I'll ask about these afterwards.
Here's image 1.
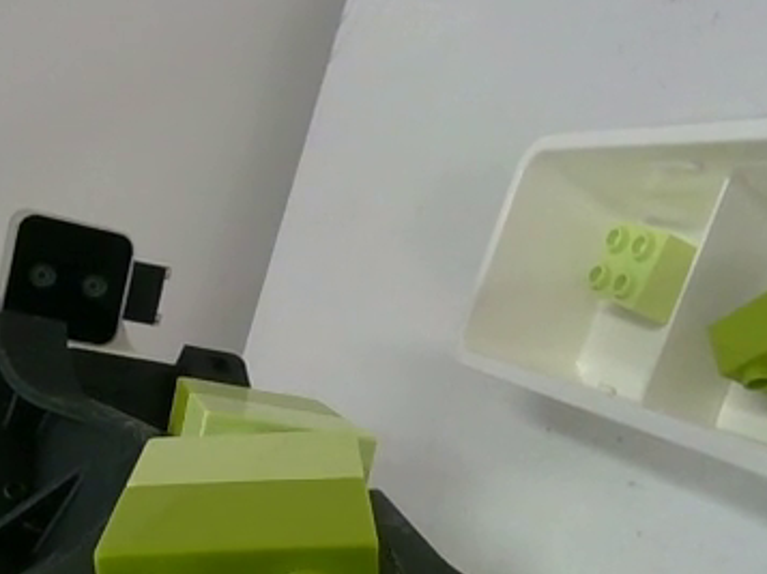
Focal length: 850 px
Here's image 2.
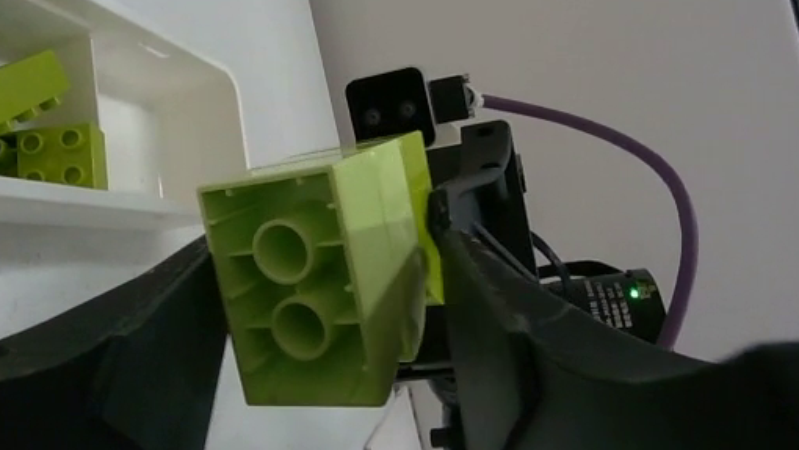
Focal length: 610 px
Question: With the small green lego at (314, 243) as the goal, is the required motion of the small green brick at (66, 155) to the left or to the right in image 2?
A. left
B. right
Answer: B

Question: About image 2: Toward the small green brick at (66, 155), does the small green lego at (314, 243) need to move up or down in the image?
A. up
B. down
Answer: A

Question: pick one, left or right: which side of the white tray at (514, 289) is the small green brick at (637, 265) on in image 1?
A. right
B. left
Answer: A

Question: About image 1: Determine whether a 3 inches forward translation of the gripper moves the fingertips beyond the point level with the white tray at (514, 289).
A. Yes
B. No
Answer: B

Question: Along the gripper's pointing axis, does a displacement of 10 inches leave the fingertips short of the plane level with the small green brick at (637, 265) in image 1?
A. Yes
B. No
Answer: B

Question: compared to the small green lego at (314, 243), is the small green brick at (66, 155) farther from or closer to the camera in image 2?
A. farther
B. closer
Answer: A

